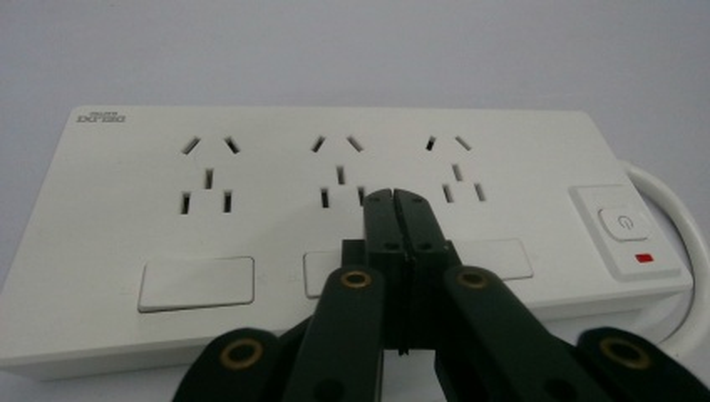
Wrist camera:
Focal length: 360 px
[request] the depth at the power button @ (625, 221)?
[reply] 13.1 cm
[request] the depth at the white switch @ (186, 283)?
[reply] 9.8 cm
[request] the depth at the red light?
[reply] 12.3 cm
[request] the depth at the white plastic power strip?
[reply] 11.2 cm
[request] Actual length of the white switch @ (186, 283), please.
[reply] 2.8 cm
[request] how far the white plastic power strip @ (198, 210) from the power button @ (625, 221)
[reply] 14.8 cm
